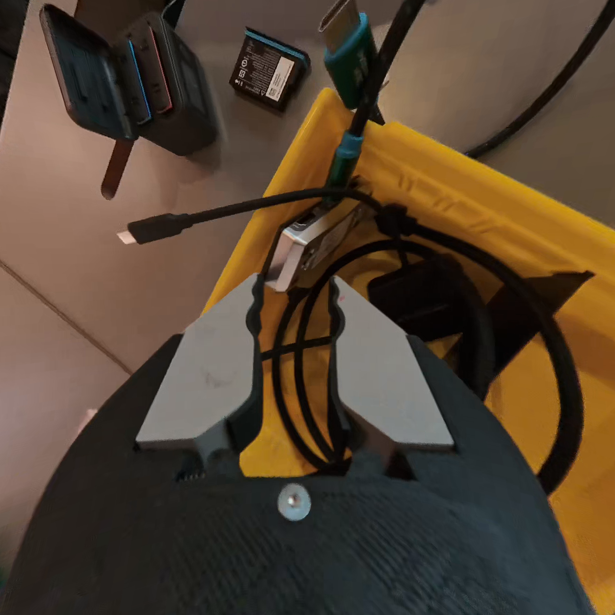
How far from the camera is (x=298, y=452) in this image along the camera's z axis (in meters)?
0.219

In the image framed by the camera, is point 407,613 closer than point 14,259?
Yes

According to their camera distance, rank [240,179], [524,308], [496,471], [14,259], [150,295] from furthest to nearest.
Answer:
[14,259], [150,295], [240,179], [524,308], [496,471]

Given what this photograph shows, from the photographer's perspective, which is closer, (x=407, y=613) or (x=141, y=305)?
(x=407, y=613)

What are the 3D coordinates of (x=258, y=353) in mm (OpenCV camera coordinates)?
(-15, 14, 86)

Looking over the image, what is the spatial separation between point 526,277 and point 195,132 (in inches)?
10.03

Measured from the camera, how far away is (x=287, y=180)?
13.9 centimetres

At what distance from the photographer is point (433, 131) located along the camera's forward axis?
0.205 meters

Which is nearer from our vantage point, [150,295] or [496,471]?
[496,471]

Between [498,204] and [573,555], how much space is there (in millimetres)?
248

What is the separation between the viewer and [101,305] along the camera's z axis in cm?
31.0

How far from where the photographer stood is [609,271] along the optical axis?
0.408ft

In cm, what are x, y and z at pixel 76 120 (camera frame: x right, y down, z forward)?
(-15.3, -12.4, 17.9)

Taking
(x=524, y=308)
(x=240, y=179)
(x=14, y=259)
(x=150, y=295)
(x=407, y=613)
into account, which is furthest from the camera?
(x=14, y=259)

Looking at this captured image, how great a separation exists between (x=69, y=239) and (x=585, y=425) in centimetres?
50.0

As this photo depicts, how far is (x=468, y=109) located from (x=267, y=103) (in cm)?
14.8

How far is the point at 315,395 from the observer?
0.836ft

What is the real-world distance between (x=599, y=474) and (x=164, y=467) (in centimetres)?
29.2

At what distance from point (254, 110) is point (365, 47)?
0.159m

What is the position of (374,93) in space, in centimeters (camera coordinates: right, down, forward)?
(2.7, -8.9, 11.7)

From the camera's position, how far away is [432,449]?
0.064m

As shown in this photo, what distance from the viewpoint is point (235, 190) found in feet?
0.820

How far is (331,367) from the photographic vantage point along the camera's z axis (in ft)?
0.272
